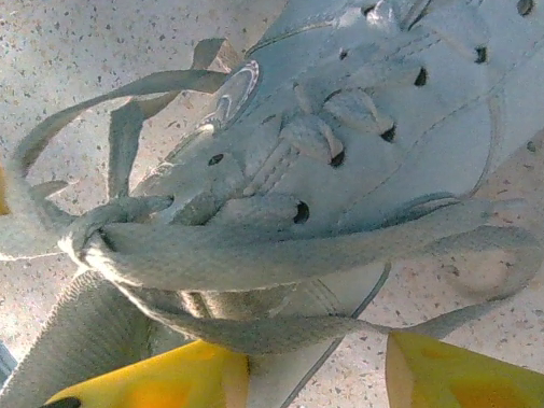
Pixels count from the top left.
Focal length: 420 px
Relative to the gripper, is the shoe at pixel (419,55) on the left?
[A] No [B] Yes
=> A
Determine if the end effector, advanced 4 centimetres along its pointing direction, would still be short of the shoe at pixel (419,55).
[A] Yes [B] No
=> B
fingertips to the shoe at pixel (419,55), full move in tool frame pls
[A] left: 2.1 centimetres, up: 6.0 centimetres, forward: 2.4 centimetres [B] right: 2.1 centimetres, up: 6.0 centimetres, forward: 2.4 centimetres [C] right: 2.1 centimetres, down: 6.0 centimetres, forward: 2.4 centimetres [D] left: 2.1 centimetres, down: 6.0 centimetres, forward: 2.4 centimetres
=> B
